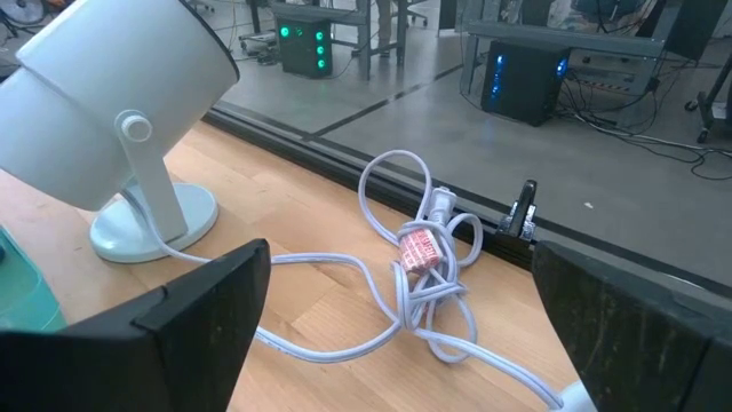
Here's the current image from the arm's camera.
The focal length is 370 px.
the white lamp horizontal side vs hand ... left
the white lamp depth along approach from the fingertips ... 16 cm
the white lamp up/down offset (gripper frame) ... up: 6 cm
